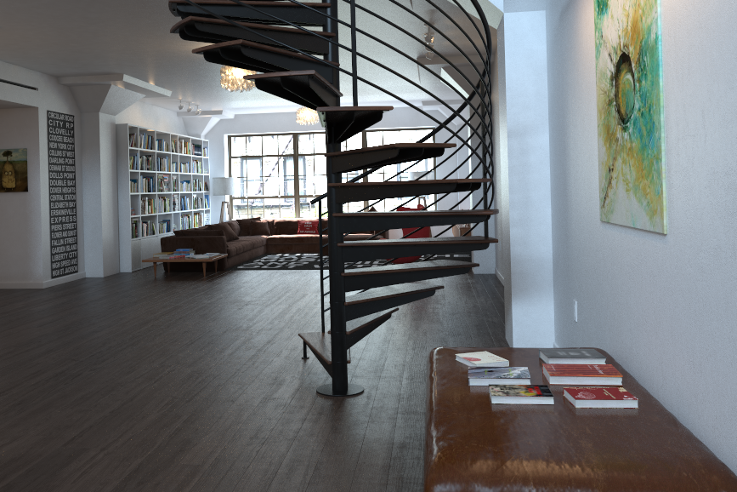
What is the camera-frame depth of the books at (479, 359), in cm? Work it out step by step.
Opposite edges: (456, 360), (507, 359)
Actual span across the view ≈ 23.2 cm
Apparent span = √((507 − 456)² + (360 − 359)²) = 51 px
Focal length ≈ 750 px
Depth = focal length × actual span ÷ apparent span = 750 × 23.2 ÷ 51 = 341.2 cm
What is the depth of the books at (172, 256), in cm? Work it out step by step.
Opposite edges: (155, 256), (185, 255)
Actual span across the view ≈ 45.8 cm
Apparent span = √((185 − 155)² + (256 − 255)²) = 30 px
Depth = focal length × actual span ÷ apparent span = 750 × 45.8 ÷ 30 = 1145.0 cm
